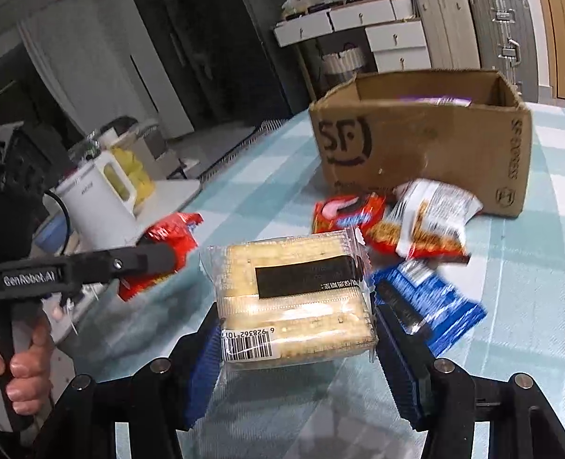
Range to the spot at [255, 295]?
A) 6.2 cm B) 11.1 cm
B) 11.1 cm
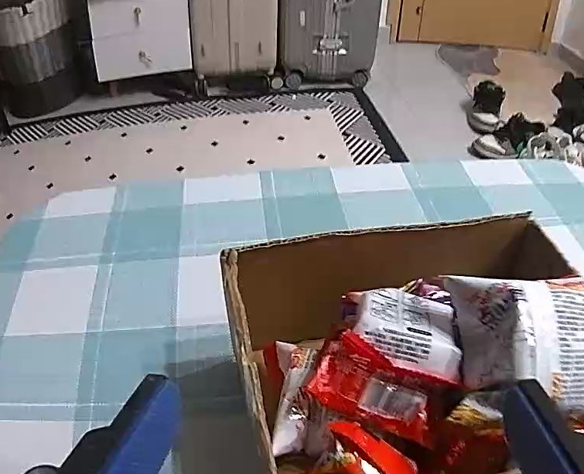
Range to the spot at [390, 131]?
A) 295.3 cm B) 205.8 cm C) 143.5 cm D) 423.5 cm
C) 143.5 cm
